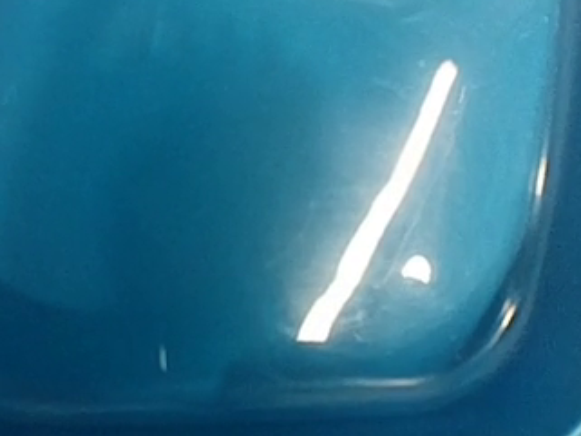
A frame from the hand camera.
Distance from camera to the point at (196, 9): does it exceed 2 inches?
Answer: Yes.
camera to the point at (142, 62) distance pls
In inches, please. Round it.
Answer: Roughly 3 inches.
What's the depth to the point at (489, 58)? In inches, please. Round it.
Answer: Roughly 4 inches.
